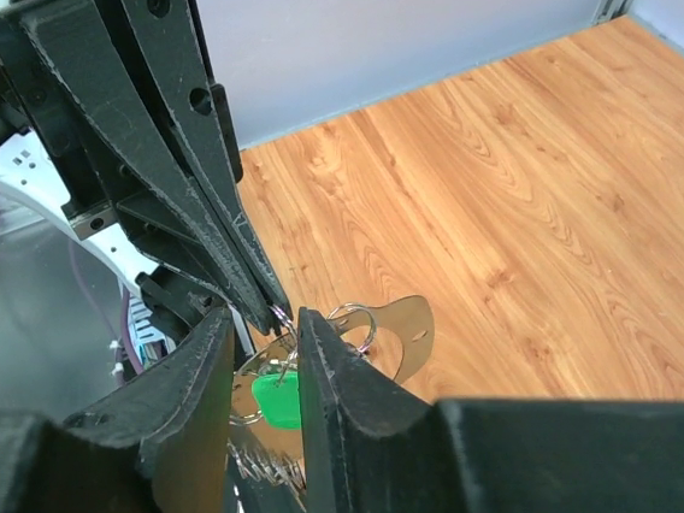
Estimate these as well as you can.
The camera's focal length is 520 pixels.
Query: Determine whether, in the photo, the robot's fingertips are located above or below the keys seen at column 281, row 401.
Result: The robot's fingertips appear above the keys seen at column 281, row 401 in the photo.
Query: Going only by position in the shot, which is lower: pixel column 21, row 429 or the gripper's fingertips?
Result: In the shot, pixel column 21, row 429 appears lower than the gripper's fingertips.
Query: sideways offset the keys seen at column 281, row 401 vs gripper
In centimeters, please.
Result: Estimate: 1.1 centimeters to the right.
